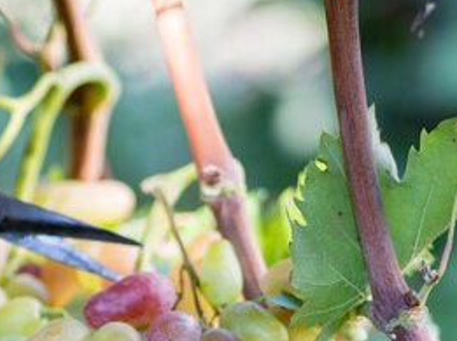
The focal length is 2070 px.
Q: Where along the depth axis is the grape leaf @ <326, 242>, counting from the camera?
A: About 0.569 m
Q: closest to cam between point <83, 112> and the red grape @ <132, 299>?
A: The red grape @ <132, 299>
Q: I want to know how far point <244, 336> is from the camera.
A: About 0.598 m
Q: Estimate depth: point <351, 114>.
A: About 0.556 m
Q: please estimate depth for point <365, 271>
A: About 0.569 m
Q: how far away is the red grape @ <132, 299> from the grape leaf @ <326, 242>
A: About 0.065 m
